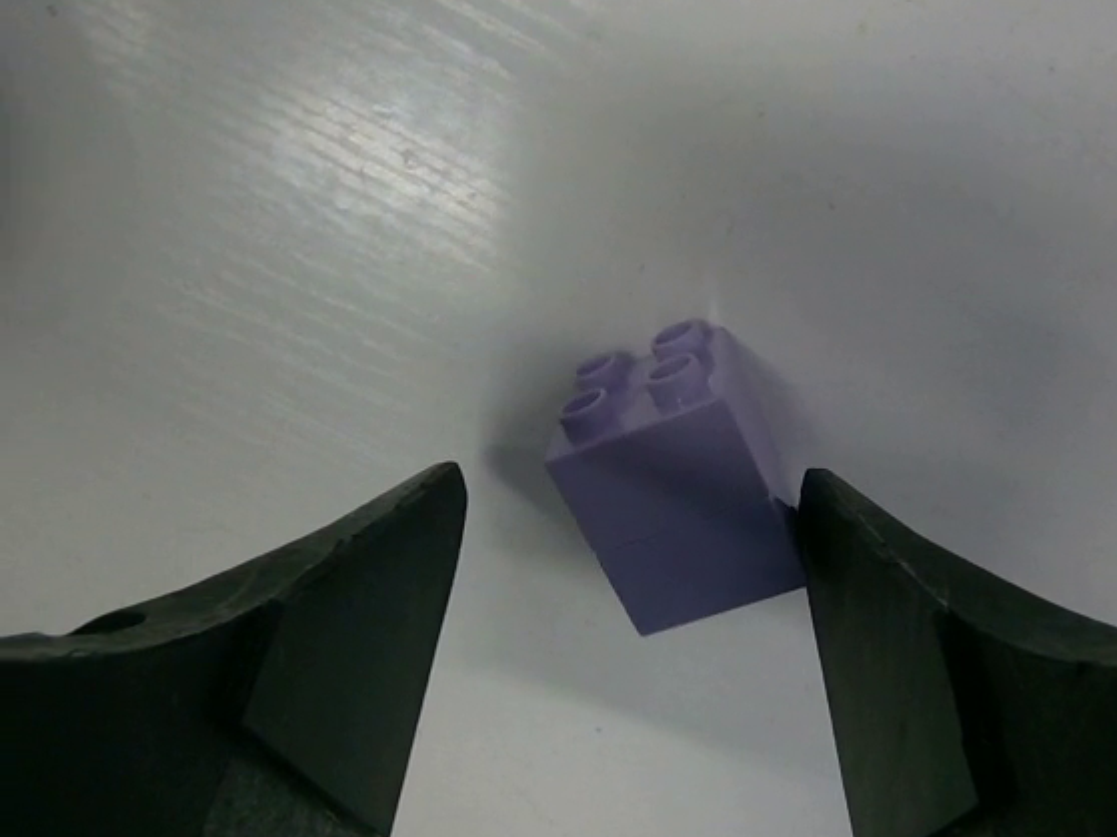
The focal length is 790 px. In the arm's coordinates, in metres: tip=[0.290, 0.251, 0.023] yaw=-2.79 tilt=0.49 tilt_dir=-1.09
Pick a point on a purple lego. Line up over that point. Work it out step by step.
Purple lego: pixel (665, 469)
Spot straight below the gripper: (627, 483)
Gap right in the image ≈ 0.008 m
Gap up in the image ≈ 0.014 m
Image right, in the arm's axes = (cos(yaw), sin(yaw)) = (cos(-2.79), sin(-2.79)) = (-0.939, -0.344)
Image up, in the arm's axes = (-sin(yaw), cos(yaw)) = (0.344, -0.939)
Move = gap right · image right + gap up · image up = 0.008 · (-0.939, -0.344) + 0.014 · (0.344, -0.939) = (-0.003, -0.016) m
Target = tip + move = (0.290, 0.251) + (-0.003, -0.016) = (0.287, 0.235) m
Length of the move = √((-0.003)² + (-0.016)²) = 0.016 m
Lined up already (within 0.02 m)? 0.016 < 0.02, so yes
